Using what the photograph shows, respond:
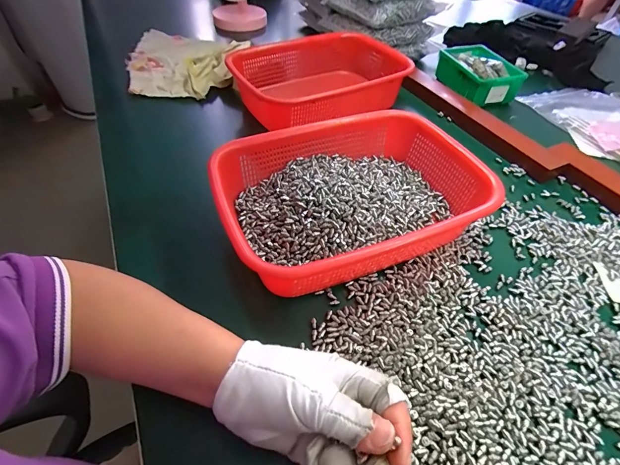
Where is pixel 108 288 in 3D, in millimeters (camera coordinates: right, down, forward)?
(-165, 46, 270)

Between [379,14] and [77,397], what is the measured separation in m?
0.78

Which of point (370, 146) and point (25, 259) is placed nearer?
point (25, 259)

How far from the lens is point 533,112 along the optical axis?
1.952 ft

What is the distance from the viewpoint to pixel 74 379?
0.42 metres

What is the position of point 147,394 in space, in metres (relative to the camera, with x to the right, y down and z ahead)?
(-0.129, 0.129, 0.260)

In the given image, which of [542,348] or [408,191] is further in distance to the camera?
[408,191]

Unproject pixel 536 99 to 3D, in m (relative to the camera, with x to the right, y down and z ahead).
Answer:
(0.427, -0.250, 0.617)

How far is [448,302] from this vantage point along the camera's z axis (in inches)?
12.91

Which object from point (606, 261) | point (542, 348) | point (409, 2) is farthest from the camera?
point (409, 2)

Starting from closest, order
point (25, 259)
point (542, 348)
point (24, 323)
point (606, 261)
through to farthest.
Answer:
point (24, 323) → point (25, 259) → point (542, 348) → point (606, 261)

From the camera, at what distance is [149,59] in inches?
26.59

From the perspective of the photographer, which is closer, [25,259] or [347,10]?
[25,259]

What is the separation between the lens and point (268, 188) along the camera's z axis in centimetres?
40.5

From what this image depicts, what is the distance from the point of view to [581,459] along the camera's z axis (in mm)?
243

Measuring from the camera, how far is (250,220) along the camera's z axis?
0.38 m

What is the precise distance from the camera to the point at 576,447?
0.25 m

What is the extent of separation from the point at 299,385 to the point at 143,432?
0.492 feet

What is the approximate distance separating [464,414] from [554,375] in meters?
0.10

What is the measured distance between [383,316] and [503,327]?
0.11 metres

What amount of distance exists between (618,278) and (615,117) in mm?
381

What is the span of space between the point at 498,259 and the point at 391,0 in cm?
53.4

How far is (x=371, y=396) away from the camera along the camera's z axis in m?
0.20
